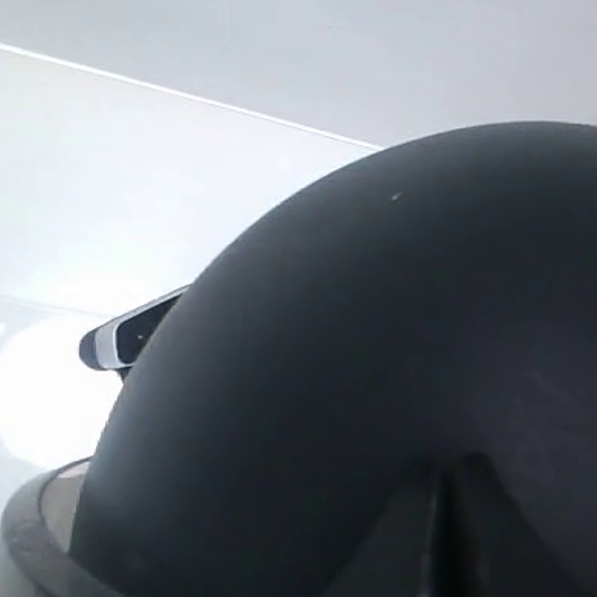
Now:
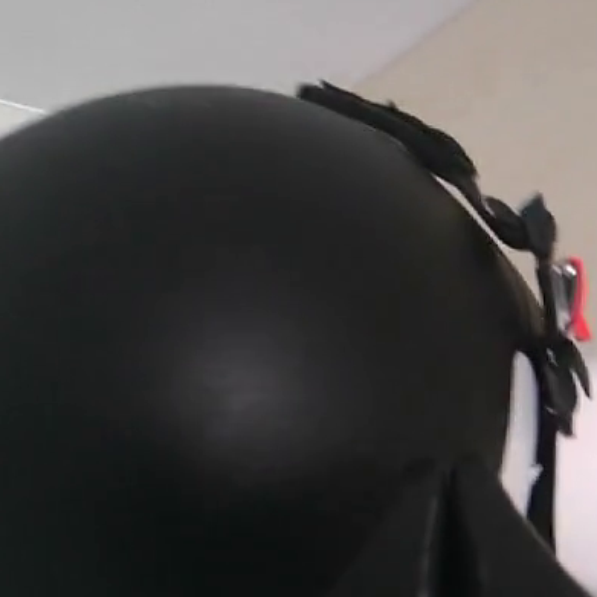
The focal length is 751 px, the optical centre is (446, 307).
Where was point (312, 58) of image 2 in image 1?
[586, 78]
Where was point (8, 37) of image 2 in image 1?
[311, 73]
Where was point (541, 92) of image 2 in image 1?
out of view
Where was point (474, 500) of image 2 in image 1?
on the gripper
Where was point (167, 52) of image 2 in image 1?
[446, 80]
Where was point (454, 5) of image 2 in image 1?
out of view
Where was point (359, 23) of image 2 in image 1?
out of view
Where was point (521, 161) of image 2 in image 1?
out of view
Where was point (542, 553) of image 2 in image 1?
on the gripper
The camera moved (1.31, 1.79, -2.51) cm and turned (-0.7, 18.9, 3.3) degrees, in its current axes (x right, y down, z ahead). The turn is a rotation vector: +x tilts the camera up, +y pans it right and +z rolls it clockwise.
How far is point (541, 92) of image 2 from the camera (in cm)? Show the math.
Match in image 1: out of view, so can't triangulate
Depth by eye ≈ 61.7 cm
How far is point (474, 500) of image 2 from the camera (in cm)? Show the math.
Match in image 1: it moves with the camera, so can't triangulate
Depth by eye ≈ 9.9 cm
